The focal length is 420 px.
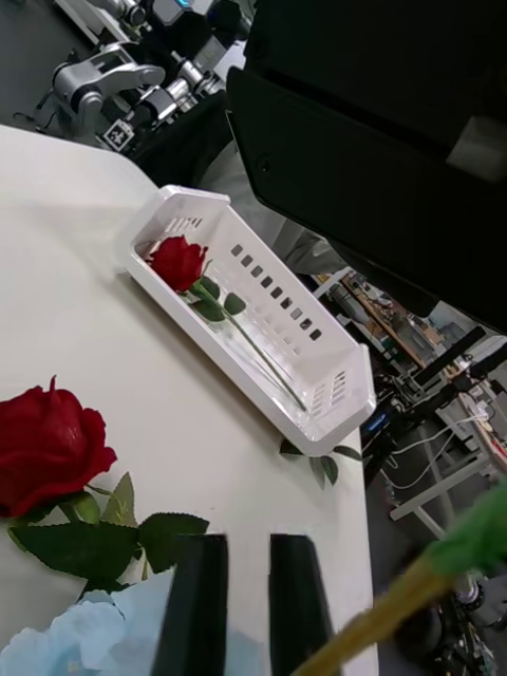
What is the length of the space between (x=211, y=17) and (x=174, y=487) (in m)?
1.974

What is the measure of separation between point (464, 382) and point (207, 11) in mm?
1754

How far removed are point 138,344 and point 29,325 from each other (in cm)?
12.0

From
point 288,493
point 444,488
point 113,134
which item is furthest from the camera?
point 444,488

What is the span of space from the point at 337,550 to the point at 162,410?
255 mm

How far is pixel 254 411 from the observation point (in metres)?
0.536

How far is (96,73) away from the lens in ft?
5.522

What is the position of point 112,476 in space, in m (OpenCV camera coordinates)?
(-0.104, 0.104, 0.309)

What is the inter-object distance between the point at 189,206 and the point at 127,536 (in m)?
0.435

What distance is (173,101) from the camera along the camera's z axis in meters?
1.757

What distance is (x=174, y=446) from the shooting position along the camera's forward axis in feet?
1.249

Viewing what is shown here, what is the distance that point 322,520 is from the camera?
480 millimetres

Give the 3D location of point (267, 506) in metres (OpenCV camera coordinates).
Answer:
(0.017, 0.172, 0.423)

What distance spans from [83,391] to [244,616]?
0.710ft

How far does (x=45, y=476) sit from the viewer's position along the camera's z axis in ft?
0.700

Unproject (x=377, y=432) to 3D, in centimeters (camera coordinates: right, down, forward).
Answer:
(32.3, 24.1, 105.8)

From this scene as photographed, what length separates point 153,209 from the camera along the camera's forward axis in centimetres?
47.9

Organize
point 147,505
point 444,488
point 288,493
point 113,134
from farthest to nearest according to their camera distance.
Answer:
point 444,488, point 113,134, point 288,493, point 147,505

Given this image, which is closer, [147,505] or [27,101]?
[147,505]

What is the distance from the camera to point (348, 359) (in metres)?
0.701

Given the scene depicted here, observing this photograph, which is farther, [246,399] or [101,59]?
[101,59]

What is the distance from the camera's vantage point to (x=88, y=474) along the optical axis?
223 millimetres

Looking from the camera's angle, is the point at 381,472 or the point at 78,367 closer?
the point at 78,367
